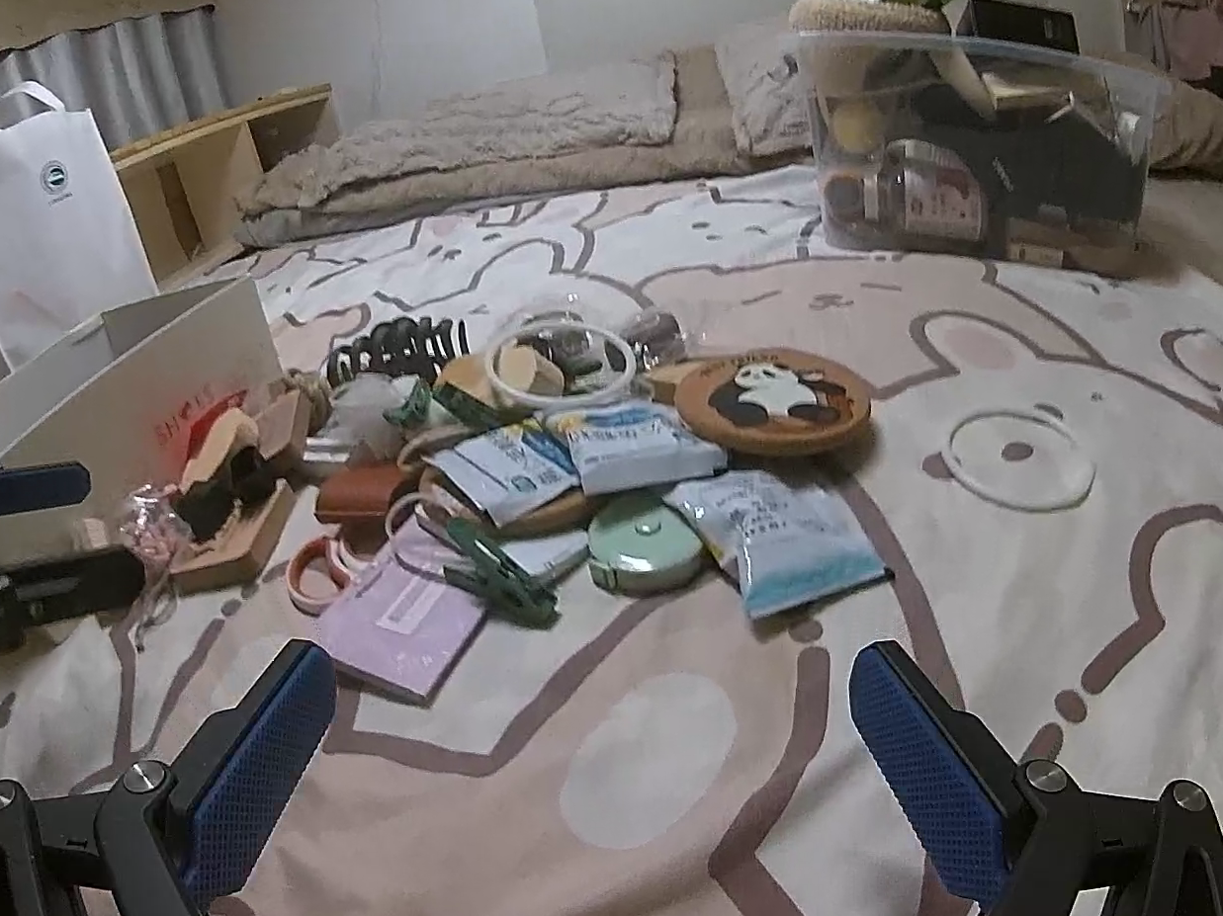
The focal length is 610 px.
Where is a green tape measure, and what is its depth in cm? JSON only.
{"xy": [646, 547], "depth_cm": 23.4}
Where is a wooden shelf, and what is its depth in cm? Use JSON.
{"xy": [216, 165], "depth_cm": 101.0}
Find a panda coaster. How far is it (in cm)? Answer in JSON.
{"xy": [774, 397], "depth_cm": 28.0}
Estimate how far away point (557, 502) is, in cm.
25.9
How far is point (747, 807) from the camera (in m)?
0.15
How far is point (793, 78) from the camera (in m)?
0.76
